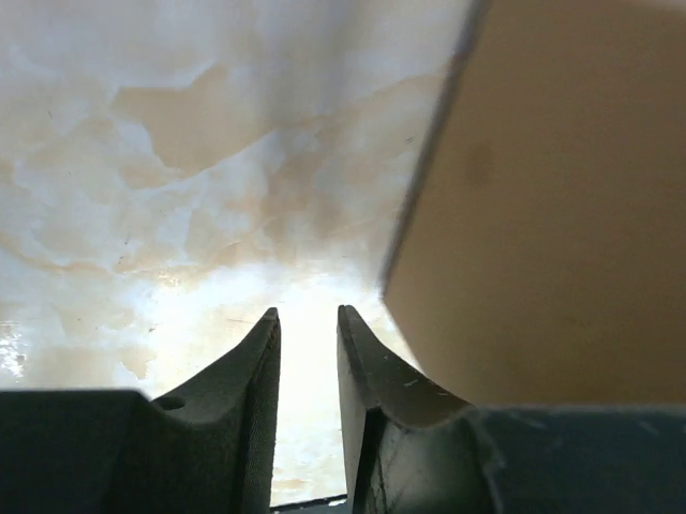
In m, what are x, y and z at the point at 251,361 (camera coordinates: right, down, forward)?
(-0.020, 0.022, 0.098)

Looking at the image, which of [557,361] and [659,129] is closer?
[659,129]

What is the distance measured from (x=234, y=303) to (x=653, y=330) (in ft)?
0.425

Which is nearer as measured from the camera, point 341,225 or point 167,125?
point 167,125

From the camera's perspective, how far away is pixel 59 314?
0.152 meters

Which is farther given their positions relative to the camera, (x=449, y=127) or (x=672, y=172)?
(x=449, y=127)

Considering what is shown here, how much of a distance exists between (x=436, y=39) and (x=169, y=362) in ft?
0.497

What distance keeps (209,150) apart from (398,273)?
0.086 m

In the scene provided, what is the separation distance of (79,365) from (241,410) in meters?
0.128

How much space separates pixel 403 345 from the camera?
0.728ft

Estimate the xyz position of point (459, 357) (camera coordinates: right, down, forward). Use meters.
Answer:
(0.036, 0.031, 0.146)

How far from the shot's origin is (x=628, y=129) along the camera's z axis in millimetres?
96

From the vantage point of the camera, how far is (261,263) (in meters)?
0.167

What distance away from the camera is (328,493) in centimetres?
29.7

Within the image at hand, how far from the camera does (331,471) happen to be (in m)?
0.281

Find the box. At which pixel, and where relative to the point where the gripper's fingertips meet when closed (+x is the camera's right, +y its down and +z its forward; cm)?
(599,214), offset (6.5, -2.8, -4.7)

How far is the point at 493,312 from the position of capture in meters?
0.132

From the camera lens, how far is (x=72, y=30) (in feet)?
0.347
